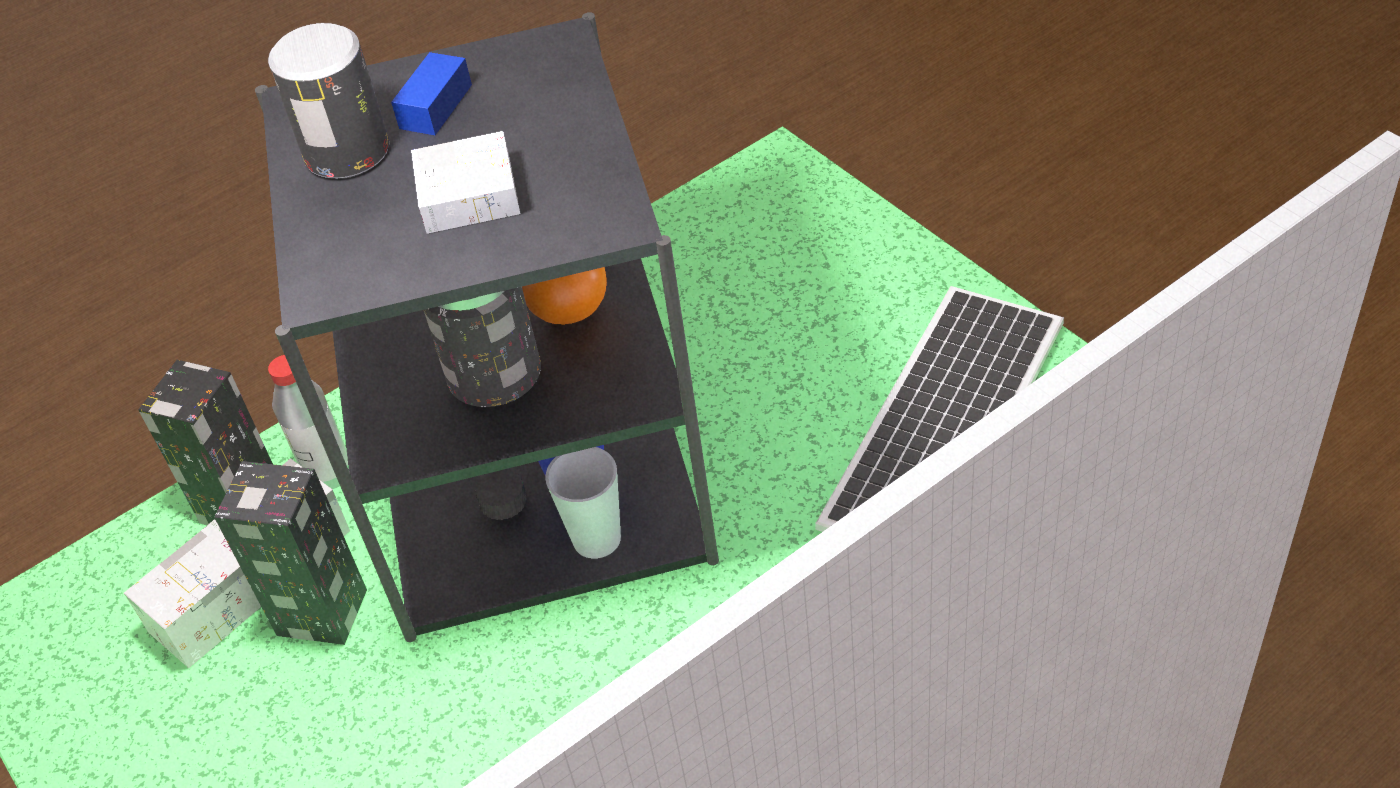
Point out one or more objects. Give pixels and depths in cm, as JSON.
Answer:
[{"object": "cup", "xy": [592, 514], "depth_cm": 152.7}, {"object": "block", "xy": [431, 93], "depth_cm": 137.9}]

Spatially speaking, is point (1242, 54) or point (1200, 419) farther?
point (1242, 54)

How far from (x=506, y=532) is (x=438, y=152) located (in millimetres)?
451

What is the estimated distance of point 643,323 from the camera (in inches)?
59.32

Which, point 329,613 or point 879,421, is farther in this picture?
point 879,421

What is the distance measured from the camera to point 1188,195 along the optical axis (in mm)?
3229

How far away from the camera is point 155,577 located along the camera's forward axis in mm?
1556

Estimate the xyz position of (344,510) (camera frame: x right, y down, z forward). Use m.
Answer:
(-0.370, 0.121, 1.680)

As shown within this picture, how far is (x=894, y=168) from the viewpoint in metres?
3.369

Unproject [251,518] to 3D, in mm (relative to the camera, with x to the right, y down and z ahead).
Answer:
(-398, 110, 1433)

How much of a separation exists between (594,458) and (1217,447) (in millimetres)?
572

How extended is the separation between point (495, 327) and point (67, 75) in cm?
292.8

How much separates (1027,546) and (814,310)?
62.1 centimetres

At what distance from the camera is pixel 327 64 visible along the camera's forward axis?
4.214 ft

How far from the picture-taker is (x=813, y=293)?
1.824 meters

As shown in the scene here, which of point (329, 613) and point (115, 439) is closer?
point (329, 613)

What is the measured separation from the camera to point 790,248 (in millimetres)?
1877

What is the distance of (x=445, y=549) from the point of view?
1617 mm
